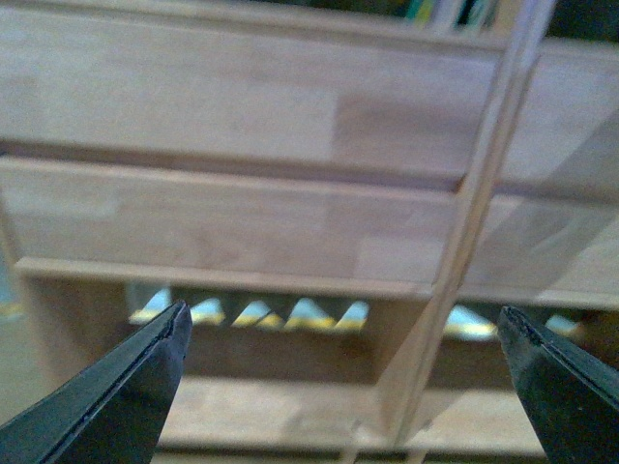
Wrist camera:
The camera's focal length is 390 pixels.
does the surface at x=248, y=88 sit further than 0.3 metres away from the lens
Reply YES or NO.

YES

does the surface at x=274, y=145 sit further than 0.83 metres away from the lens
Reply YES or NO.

NO

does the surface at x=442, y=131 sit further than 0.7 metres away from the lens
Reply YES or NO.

NO

